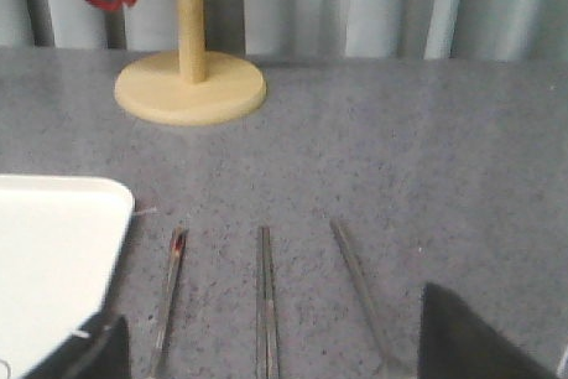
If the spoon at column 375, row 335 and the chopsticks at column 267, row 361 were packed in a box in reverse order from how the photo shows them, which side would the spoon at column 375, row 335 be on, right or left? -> Left.
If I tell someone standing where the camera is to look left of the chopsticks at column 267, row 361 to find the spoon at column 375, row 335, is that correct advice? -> No.
